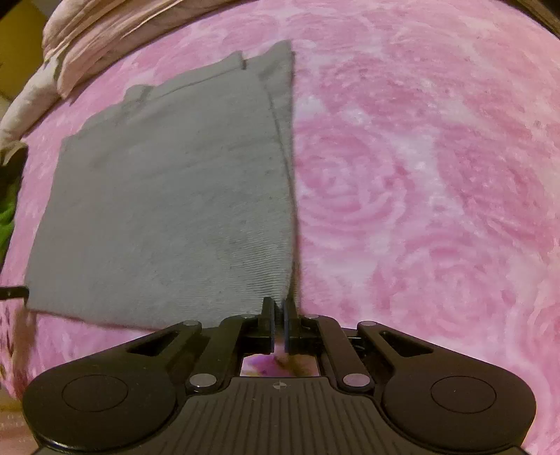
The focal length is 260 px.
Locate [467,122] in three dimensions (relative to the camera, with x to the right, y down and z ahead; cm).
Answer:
(20.2, -12.2, 19.9)

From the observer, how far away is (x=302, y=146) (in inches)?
9.33

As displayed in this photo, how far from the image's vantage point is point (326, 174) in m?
0.220

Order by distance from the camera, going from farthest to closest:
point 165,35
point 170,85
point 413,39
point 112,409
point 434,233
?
point 165,35 > point 170,85 > point 413,39 > point 434,233 > point 112,409

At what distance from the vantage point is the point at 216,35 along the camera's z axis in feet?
1.230

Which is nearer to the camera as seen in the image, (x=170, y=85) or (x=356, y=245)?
(x=356, y=245)

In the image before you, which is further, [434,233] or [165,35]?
[165,35]

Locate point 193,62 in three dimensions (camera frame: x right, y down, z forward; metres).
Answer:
(-0.143, -0.306, 0.360)

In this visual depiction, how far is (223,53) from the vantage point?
1.129 feet

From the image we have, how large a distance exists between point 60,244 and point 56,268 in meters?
0.042

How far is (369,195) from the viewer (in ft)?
0.661

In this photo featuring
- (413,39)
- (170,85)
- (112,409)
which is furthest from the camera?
(170,85)

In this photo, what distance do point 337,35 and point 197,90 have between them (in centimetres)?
22.3

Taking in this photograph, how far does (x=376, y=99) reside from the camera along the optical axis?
0.771ft

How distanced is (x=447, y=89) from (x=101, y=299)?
48.5 centimetres

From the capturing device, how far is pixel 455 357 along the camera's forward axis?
0.057 metres

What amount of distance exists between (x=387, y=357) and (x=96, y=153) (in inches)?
18.75

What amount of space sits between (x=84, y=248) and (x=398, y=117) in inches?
16.74

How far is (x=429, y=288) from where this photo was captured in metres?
0.166

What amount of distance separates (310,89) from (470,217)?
0.711ft

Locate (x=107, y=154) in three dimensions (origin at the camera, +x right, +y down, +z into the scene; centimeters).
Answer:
(-26.5, -13.4, 33.6)

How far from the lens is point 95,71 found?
18.74 inches
